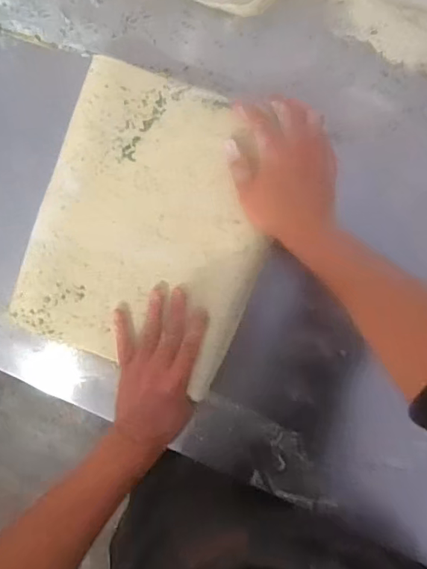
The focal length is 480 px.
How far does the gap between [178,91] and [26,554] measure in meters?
0.51

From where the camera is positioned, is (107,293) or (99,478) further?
(107,293)

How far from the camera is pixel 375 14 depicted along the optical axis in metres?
0.56

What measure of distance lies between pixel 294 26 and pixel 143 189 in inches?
10.65

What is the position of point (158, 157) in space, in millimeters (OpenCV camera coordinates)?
(-68, -151, 553)

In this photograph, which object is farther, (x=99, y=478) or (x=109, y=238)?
(x=109, y=238)

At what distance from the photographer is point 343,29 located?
22.64 inches

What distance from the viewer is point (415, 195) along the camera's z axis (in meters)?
0.59

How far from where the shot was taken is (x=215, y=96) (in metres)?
0.56

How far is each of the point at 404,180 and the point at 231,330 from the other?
0.869 ft

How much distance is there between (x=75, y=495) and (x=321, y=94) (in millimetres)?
527

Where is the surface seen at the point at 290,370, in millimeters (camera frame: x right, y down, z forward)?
(93, 106, 655)

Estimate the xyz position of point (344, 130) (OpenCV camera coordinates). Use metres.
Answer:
(0.154, -0.189, 0.600)

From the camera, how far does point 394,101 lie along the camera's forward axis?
0.58 m

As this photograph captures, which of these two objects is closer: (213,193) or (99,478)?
(99,478)

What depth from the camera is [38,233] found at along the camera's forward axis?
561mm

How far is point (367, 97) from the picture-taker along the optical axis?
58.9cm

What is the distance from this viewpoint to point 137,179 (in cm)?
55.2

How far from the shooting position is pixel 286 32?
58.1cm

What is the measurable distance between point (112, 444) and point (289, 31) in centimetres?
51.9

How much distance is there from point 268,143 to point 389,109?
163mm
